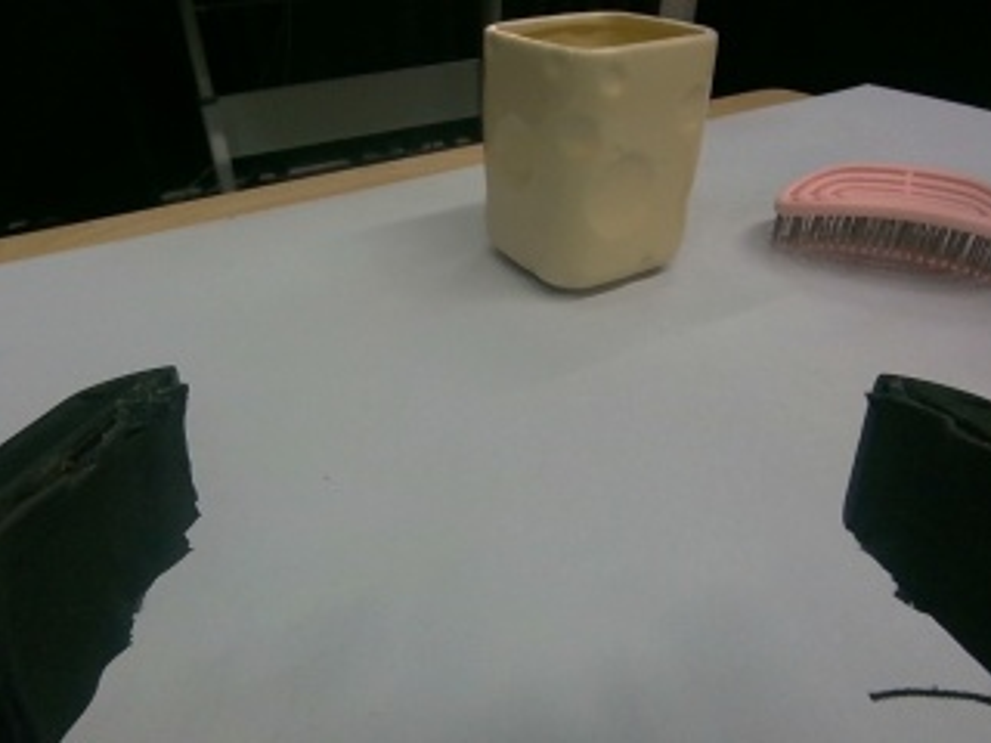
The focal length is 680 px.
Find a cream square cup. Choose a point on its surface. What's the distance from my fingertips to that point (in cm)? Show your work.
Where the fingertips would meet: pixel (512, 417), depth ≈ 11.4 cm
Cream square cup: pixel (593, 75), depth ≈ 26.4 cm
Forward = object depth − fingertip depth = 26.4 − 11.4 = 15.0 cm
Right of the fingertips ≈ 4.5 cm
Down from the fingertips ≈ -12.4 cm
Straight-line distance = √(forward² + right² + down²) = √(15.0² + 4.5² + (-12.4)²) = 20.0 cm
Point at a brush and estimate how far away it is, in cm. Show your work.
Location: (890, 215)
Edge pixels: (937, 270), (951, 175)
Size in pixels = √((951 − 937)² + (270 − 175)²) = 96 px
Actual size ≈ 4.9 cm
Distance = focal length × actual size / size in pixels = 680 × 4.9 / 96 = 34.7 cm
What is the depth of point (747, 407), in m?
0.257
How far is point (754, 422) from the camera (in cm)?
24.9
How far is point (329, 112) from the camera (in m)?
1.730
